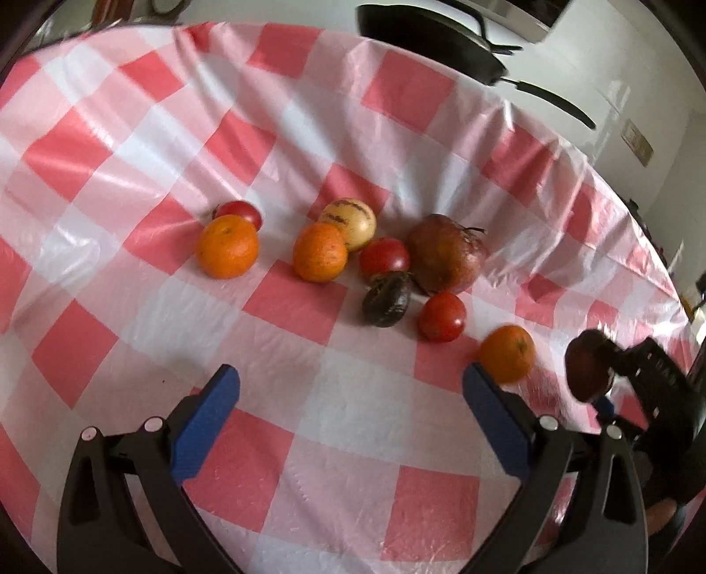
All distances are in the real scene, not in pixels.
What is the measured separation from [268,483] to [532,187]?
0.871ft

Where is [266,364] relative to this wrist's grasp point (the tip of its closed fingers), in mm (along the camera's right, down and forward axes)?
(-46, 4, 7)

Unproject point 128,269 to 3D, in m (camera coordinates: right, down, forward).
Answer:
(-0.154, -0.015, 0.140)

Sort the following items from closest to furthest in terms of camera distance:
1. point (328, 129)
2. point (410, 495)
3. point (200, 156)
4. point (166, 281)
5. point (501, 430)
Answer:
point (501, 430), point (410, 495), point (166, 281), point (200, 156), point (328, 129)

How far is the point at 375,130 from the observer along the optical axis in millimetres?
187

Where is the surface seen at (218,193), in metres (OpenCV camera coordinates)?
(-0.107, -0.078, 0.188)

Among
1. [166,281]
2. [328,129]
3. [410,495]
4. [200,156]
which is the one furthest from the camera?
[328,129]

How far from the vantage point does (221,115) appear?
0.589 feet

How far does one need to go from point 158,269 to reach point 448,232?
0.209 meters

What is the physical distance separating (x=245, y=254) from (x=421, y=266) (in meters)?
0.125

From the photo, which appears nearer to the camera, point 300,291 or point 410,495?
point 410,495

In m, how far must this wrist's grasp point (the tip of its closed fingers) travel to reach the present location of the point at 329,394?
0.024

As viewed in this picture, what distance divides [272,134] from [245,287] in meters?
0.135

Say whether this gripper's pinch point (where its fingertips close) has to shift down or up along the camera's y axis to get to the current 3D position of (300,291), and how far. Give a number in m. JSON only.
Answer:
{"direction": "up", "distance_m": 0.035}

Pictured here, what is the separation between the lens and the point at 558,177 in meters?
0.161

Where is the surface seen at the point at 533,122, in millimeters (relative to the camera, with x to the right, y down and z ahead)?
(141, -131, 146)

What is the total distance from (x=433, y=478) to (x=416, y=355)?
3.24 inches

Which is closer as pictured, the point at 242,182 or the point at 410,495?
the point at 410,495

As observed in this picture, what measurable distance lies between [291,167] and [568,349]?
0.288 m

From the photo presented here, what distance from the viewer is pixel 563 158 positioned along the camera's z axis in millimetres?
151

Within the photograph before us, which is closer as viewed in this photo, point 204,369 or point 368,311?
point 204,369

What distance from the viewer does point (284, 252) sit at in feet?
0.662

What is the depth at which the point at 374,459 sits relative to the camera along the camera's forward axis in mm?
119

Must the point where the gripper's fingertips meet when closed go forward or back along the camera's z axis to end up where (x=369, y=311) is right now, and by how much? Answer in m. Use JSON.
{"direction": "forward", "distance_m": 0.036}

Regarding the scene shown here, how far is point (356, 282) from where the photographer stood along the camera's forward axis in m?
0.204

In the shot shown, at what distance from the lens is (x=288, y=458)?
0.107 m

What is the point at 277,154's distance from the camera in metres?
0.207
